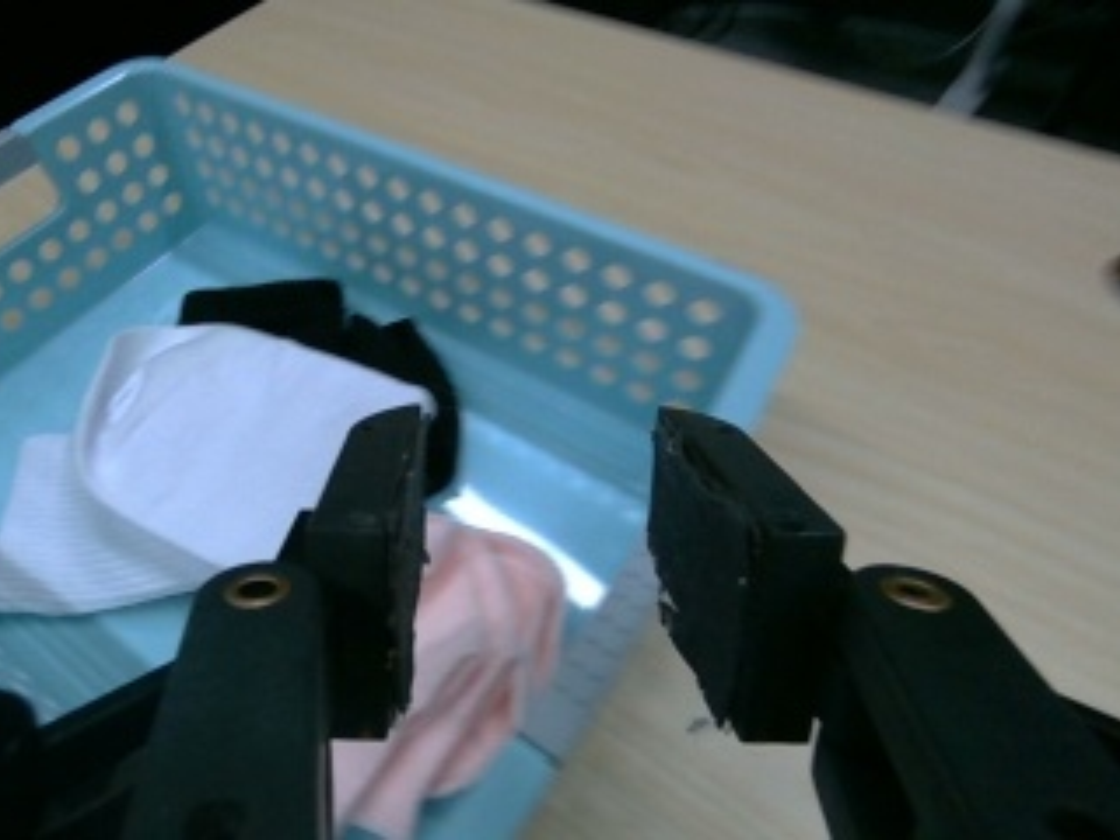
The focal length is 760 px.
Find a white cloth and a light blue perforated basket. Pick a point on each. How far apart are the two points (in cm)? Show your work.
White cloth: pixel (159, 498), depth ≈ 24.1 cm
Light blue perforated basket: pixel (589, 323), depth ≈ 26.3 cm
Difference in the image plane ≈ 15.2 cm
Depth difference = 26.3 − 24.1 = 2.2 cm
Straight-line distance = √(difference in the image plane² + depth difference²) = √(15.2² + 2.2²) = 15.4 cm
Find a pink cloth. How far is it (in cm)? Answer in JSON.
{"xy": [491, 614], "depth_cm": 22.9}
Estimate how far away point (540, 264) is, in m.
0.259
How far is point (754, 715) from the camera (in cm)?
7.6
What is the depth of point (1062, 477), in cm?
26.9
